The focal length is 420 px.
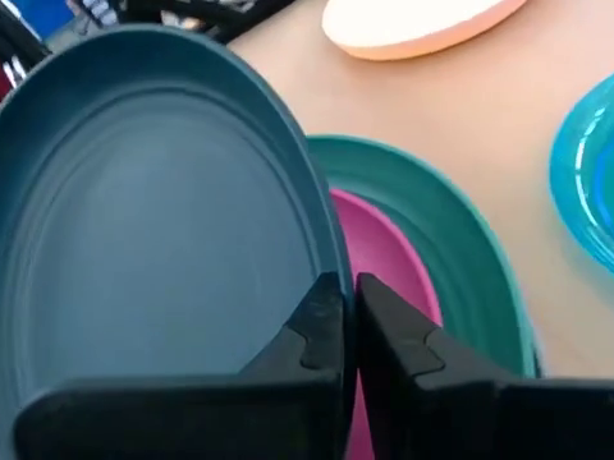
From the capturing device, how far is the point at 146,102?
0.485 ft

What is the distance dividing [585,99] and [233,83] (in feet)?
0.571

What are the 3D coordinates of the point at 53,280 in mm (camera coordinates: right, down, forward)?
(-99, 20, 161)

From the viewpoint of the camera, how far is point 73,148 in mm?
162

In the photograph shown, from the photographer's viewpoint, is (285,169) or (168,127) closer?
(285,169)

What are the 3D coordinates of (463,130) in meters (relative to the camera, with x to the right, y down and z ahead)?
(0.093, -0.059, 0.245)

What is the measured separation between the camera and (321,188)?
102mm

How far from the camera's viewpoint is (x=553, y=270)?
175 millimetres

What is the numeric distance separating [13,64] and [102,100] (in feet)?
1.442

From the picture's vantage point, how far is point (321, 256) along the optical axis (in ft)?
0.370

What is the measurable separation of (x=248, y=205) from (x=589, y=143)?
164 millimetres

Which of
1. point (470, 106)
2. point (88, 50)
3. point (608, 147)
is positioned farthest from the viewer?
point (470, 106)

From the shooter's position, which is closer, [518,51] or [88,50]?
[88,50]

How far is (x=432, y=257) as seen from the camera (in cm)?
17.1

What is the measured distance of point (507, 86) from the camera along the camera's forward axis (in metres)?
0.251

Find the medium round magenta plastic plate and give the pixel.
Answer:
(392, 276)

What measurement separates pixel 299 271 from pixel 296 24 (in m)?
0.400

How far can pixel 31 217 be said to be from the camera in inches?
6.63
